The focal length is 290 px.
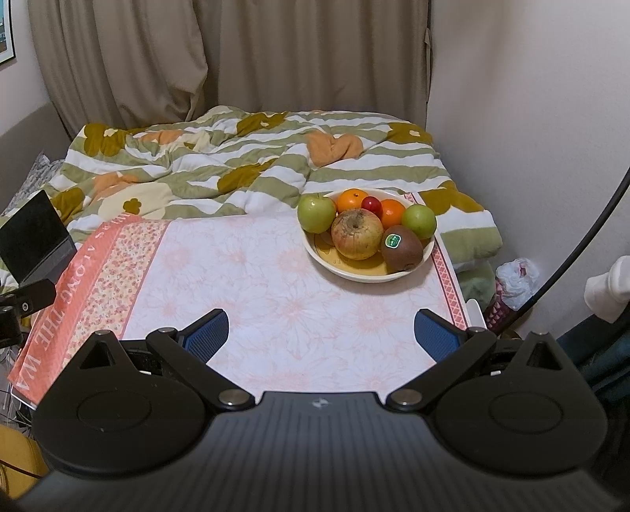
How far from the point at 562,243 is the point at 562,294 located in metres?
0.139

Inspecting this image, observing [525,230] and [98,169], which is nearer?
[525,230]

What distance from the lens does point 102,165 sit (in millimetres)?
944

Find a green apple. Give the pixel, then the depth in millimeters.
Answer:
(315,212), 406 millimeters

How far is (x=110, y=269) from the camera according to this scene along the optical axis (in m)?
0.419

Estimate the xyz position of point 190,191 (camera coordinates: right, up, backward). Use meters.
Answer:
(-0.408, 0.163, -0.868)

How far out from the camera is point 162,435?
0.040 m

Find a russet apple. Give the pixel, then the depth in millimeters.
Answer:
(356, 234), 383 millimeters

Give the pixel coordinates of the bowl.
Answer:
(354,271)

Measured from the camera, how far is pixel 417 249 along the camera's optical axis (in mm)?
359

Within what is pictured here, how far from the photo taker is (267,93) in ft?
4.599

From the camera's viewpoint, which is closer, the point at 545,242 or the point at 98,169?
the point at 545,242

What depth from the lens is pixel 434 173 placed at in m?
0.900

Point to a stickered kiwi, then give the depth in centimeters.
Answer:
(402, 247), 35.9 centimeters

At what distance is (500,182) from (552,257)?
0.331 metres

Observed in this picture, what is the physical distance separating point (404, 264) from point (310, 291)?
0.426 ft

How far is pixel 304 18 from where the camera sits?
1096 millimetres

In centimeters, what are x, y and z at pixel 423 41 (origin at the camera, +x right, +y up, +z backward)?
(49.5, 95.1, -109.7)

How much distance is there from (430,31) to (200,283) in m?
1.444

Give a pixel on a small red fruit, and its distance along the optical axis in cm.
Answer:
(371, 204), 42.5 cm

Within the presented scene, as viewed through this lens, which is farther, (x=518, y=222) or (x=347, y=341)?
(x=518, y=222)

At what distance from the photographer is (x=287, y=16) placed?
3.587ft
